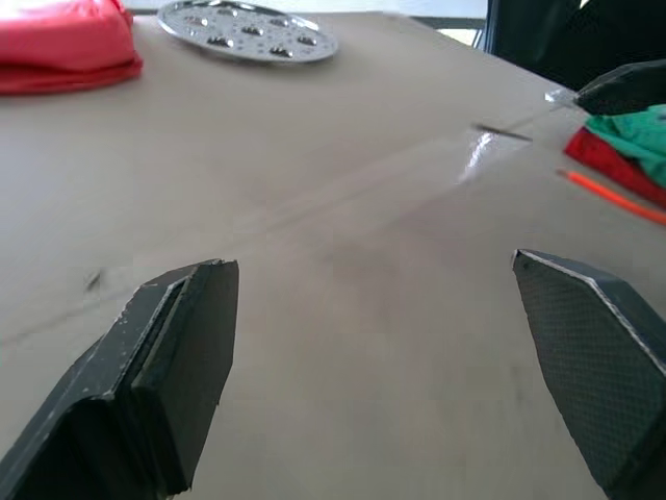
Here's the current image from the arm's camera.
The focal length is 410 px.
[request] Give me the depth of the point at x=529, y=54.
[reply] ~35.8 in
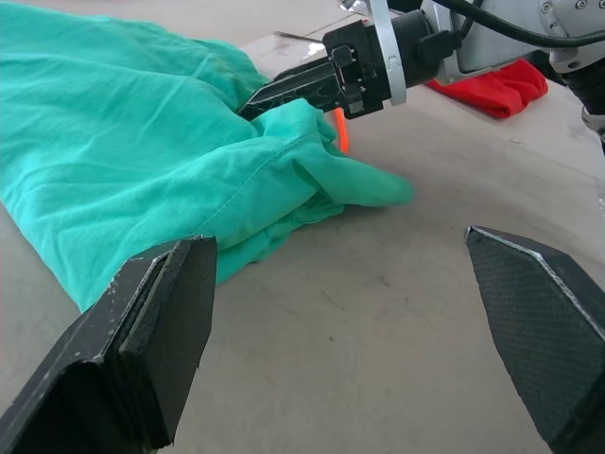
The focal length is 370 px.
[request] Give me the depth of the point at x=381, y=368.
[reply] ~7.0 in
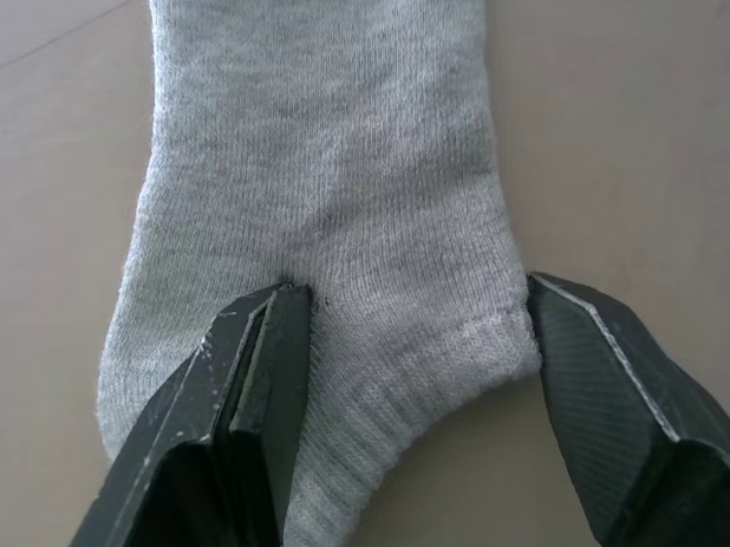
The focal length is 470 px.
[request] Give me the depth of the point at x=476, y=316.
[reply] ~3.6 in
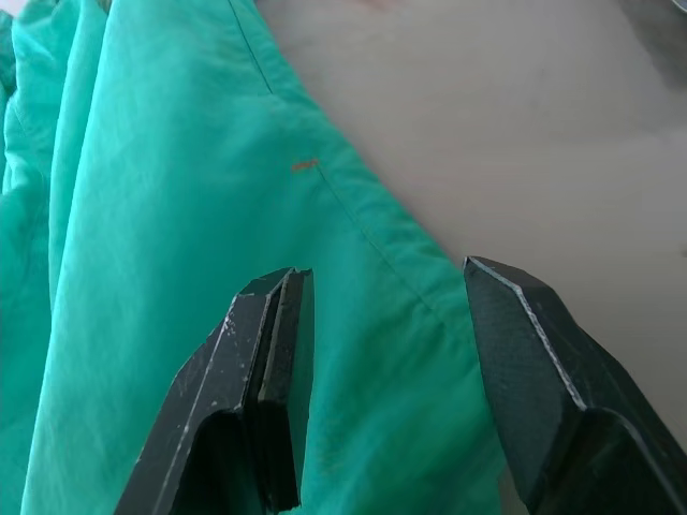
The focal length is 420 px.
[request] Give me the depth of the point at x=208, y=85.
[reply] ~5.4 in
